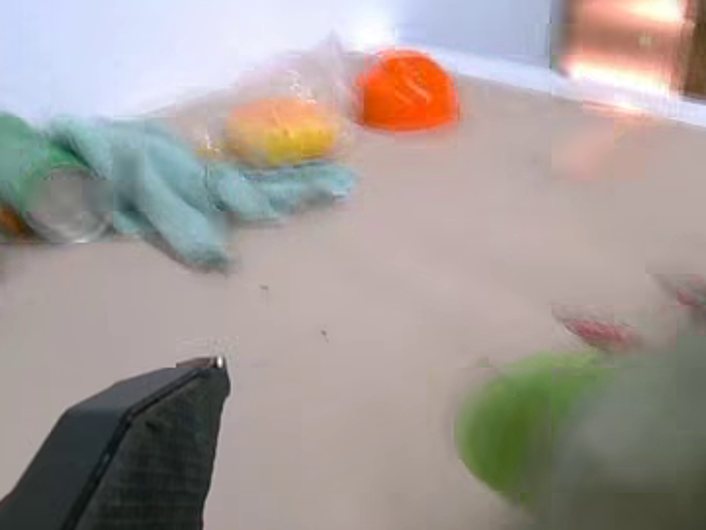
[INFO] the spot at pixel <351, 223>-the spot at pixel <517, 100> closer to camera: spot at pixel <351, 223>
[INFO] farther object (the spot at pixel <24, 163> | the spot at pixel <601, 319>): spot at pixel <24, 163>
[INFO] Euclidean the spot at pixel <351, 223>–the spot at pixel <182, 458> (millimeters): 463
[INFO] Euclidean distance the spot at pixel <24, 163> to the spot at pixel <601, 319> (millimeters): 381
